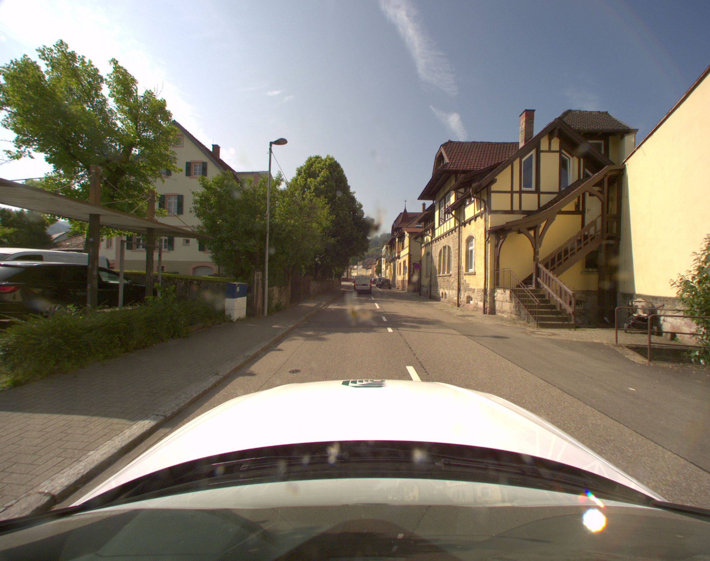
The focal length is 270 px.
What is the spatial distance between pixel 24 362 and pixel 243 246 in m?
5.89

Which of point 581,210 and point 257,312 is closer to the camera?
point 257,312

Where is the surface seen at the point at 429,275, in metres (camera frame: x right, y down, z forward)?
(5.87, -0.24, 22.60)

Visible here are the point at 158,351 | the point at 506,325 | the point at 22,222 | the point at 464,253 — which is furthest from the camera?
the point at 22,222

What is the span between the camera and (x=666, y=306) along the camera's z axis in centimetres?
734

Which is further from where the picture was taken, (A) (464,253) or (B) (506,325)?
(A) (464,253)

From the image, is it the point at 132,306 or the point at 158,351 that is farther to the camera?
the point at 132,306

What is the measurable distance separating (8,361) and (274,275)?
7.67 meters

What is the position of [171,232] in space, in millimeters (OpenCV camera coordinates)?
(-5996, -1449, 8458)

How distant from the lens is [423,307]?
14.3 meters

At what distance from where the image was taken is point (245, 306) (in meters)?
9.02

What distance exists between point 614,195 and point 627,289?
4.45 m

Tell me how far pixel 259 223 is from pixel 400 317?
20.2ft

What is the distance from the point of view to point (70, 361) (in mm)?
3850

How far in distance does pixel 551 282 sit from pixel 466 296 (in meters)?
4.75

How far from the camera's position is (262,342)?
594cm

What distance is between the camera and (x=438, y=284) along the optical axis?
1972 cm

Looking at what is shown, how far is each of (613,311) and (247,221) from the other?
14568 mm

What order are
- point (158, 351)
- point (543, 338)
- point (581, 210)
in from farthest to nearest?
point (581, 210) > point (543, 338) > point (158, 351)

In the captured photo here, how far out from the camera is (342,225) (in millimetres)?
24262

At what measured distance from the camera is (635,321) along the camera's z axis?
7834 mm

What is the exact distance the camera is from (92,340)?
427cm

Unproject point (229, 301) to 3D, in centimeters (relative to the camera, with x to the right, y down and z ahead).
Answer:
(-410, 71, 836)
